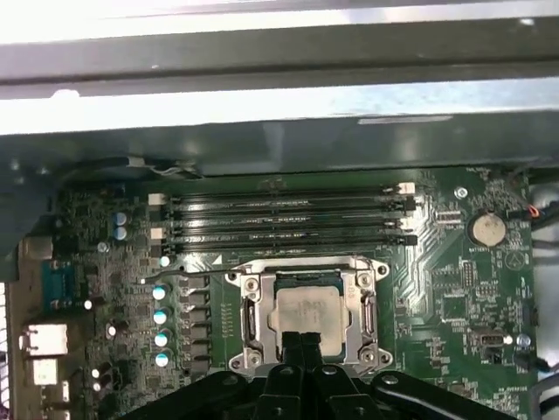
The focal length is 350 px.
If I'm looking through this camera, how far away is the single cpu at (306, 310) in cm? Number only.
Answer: 21.0
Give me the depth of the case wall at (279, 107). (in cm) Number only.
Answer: 7.0
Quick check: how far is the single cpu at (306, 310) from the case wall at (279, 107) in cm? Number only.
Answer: 16.2
